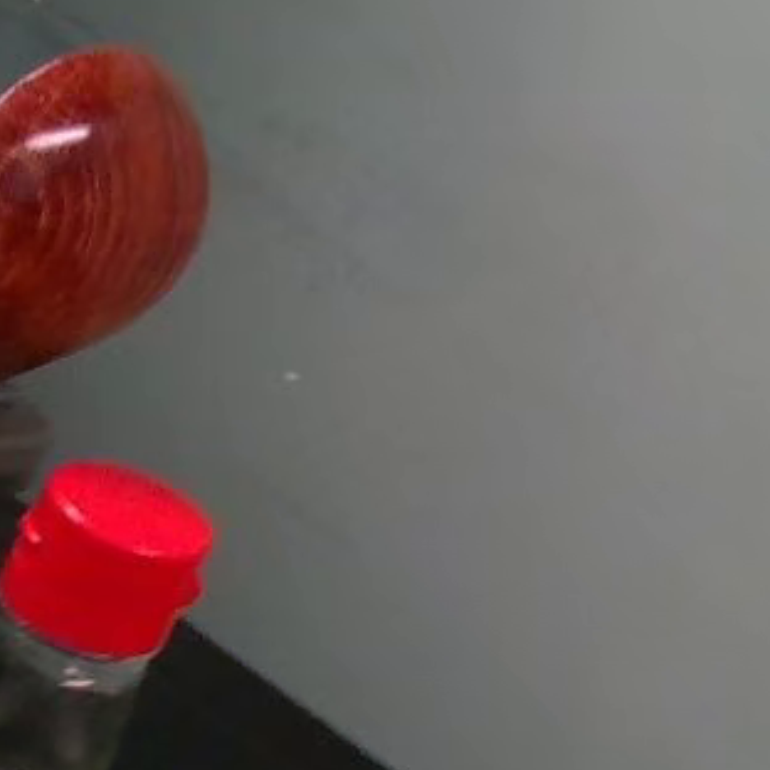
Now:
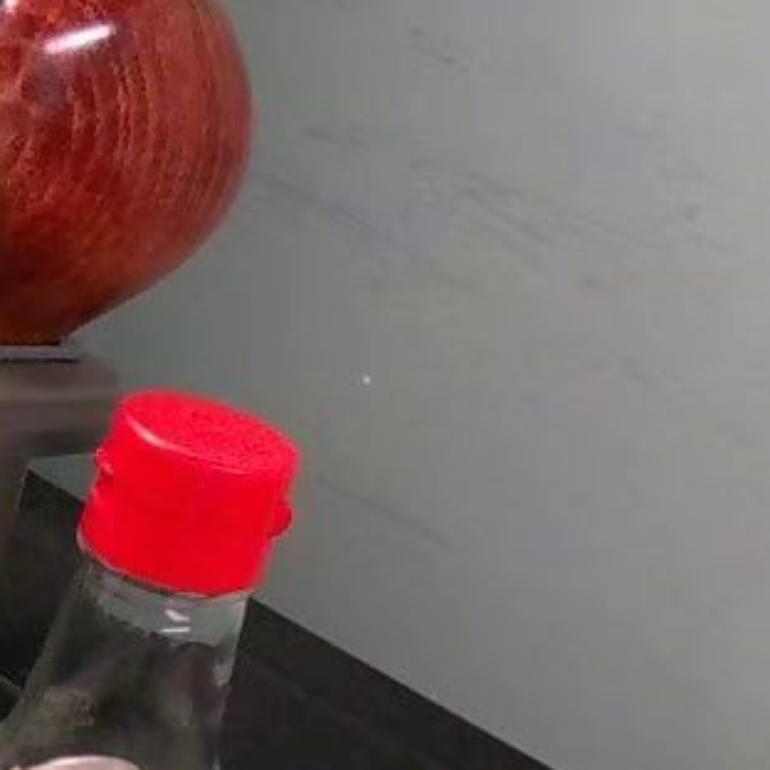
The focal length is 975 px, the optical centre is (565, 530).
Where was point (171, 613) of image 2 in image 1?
[75, 670]
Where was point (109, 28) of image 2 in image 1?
[85, 138]
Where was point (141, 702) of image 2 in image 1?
[38, 736]
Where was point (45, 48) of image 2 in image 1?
[23, 154]
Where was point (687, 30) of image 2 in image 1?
[644, 91]
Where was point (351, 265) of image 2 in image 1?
[289, 262]
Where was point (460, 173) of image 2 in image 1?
[408, 191]
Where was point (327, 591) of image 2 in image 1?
[223, 579]
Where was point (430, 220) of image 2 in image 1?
[373, 232]
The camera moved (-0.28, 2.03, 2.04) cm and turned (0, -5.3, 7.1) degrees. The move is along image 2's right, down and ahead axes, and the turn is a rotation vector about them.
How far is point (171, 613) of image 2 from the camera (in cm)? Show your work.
In image 1: (75, 670)
Lens distortion: small
Corrected for the turn = (75, 670) rotated by (0, 5.3, -7.1) degrees = (203, 716)
Disparity in y = 716 - 613 = 103 px
Pixels from centre = 716 - 530 = 186 px
Depth = (focal length * move down - pixels from centre * move ahead) / disparity = (975 * 2.03 - 186 * 2.04) / 103 = (1979.25 - 379.44) / 103 = 1599.81 / 103 = 15.5 cm
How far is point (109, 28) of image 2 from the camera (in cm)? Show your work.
In image 1: (85, 138)
Lens distortion: small
Corrected for the turn = (85, 138) rotated by (0, 5.3, -7.1) degrees = (150, 209)
Disparity in y = 209 - 28 = 181 px
Pixels from centre = 209 - 530 = -321 px
Depth = (focal length * move down - pixels from centre * move ahead) / disparity = (975 * 2.03 - (-321) * 2.04) / 181 = (1979.25 - (-654.84)) / 181 = 2634.09 / 181 = 14.6 cm
